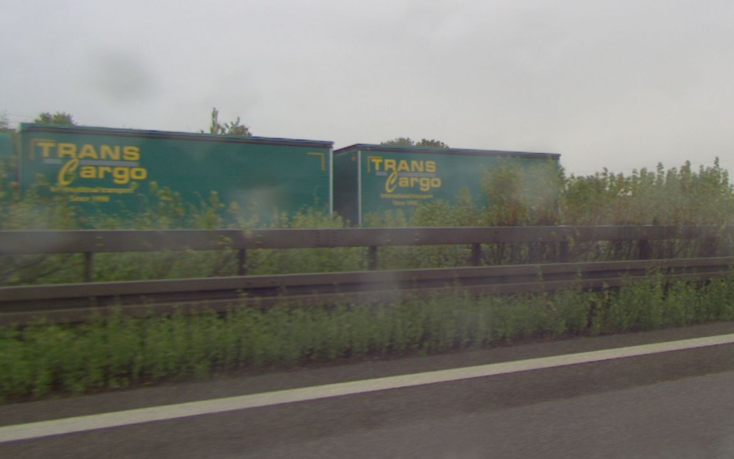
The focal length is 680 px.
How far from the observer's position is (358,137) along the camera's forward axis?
812 inches

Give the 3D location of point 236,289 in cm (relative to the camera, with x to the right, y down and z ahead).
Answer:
(-116, 52, 639)

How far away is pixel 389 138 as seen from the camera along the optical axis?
20.8 m

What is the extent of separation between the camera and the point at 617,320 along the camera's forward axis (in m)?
7.56

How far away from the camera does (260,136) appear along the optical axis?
1935cm

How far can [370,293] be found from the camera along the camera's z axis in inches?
267

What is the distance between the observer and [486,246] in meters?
7.98

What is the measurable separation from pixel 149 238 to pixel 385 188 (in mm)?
15563

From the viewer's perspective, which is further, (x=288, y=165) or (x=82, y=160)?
(x=288, y=165)

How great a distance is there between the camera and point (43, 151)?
690 inches

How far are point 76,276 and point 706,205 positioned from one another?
25.6ft

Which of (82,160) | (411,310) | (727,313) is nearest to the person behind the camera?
(411,310)

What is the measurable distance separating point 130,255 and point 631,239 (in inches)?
249

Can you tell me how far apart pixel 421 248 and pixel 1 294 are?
434 centimetres

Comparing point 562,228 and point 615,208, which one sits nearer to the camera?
point 562,228

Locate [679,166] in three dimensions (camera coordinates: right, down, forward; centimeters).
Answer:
(429, -82, 883)

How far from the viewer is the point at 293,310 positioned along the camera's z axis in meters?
6.44

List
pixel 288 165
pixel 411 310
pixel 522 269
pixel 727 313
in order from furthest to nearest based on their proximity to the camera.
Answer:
pixel 288 165 > pixel 727 313 > pixel 522 269 > pixel 411 310

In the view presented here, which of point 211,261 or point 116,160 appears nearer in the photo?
point 211,261

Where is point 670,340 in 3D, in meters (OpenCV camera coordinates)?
(3.16, 1.11, 6.77)

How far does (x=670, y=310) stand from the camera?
7.93 metres

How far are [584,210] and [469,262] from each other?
1659 millimetres

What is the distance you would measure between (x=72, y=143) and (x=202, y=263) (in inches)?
485
